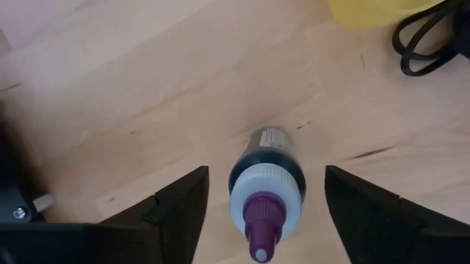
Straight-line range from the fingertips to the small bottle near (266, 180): 2.3 cm.
